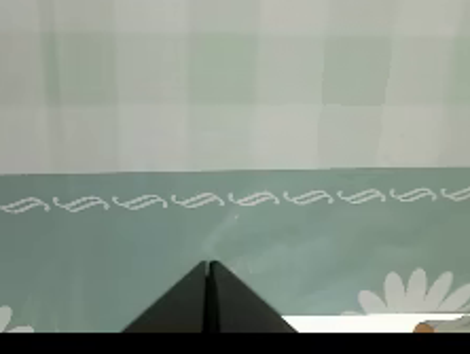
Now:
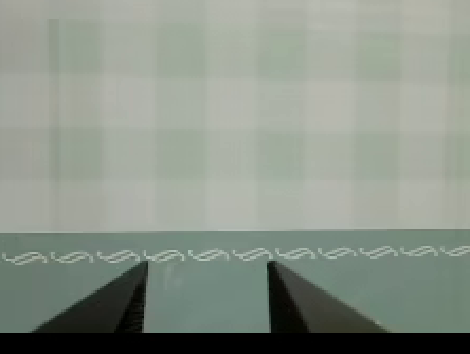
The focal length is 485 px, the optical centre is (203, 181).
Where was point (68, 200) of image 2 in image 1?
[72, 133]
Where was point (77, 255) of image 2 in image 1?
[87, 201]
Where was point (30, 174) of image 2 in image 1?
[17, 99]
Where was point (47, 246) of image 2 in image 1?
[49, 191]
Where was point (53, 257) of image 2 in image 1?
[57, 204]
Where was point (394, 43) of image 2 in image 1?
out of view
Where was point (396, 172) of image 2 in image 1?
out of view
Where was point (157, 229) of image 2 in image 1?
[189, 169]
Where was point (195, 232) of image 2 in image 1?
[237, 171]
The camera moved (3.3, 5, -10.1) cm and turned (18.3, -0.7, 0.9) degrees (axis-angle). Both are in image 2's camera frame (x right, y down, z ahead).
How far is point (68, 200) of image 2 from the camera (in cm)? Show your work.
Same point in image 1: (72, 133)
Lens distortion: small
Corrected for the turn = (72, 133) rotated by (-18.3, 0.7, -0.9) degrees = (76, 292)
Parallax in y = 292 - 200 = 92 px
Pixels from centre = 292 - 181 = 111 px
Depth = (focal length * move down - pixels from centre * move ahead) / parallax = (485 * 5 - 111 * (-10.1)) / 92 = (2425 - (-1121.1)) / 92 = 3546.1 / 92 = 38.5 cm
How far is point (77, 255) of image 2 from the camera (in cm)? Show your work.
Same point in image 1: (87, 201)
Lens distortion: small
Corrected for the turn = (87, 201) rotated by (-18.3, 0.7, -0.9) degrees = (87, 366)
Parallax in y = 366 - 255 = 111 px
Pixels from centre = 366 - 181 = 185 px
Depth = (focal length * move down - pixels from centre * move ahead) / parallax = (485 * 5 - 185 * (-10.1)) / 111 = (2425 - (-1868.5)) / 111 = 4293.5 / 111 = 38.7 cm
